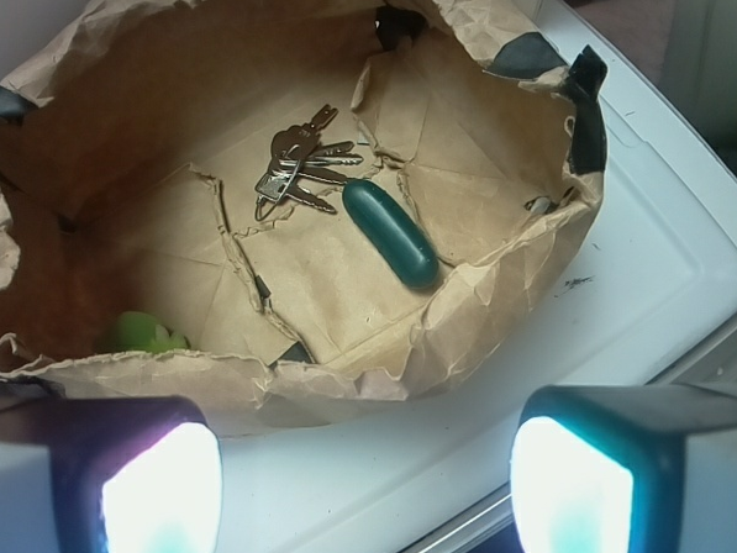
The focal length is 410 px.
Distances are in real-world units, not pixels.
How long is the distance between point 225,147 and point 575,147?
0.701ft

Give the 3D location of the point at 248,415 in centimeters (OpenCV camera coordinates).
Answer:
(-3.3, 3.8, 10.9)

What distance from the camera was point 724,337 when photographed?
206 millimetres

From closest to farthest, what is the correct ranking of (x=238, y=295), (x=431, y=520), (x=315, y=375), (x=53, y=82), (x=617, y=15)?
(x=315, y=375) → (x=53, y=82) → (x=431, y=520) → (x=238, y=295) → (x=617, y=15)

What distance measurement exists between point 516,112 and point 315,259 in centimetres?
13.6

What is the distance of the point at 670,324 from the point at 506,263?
162 millimetres

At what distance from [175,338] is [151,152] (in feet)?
0.392

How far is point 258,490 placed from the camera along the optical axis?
0.669 ft

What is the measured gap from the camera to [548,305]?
0.219m

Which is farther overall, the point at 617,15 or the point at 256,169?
the point at 617,15

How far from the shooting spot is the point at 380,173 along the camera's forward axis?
0.246 m

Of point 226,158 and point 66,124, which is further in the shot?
point 226,158

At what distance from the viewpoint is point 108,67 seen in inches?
7.63

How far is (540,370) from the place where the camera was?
0.688 feet

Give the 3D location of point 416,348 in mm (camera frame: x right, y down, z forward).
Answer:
(11, 17, 97)

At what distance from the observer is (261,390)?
3.93 inches

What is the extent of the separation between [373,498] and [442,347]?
13.4 cm

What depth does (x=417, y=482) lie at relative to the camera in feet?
0.655

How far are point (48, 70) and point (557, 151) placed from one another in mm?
231

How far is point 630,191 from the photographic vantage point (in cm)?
23.2

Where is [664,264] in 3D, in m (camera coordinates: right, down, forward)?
(0.163, -0.007, 0.219)

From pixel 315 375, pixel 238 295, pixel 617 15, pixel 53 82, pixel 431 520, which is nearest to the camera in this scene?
pixel 315 375

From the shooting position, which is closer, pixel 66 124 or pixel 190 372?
pixel 190 372
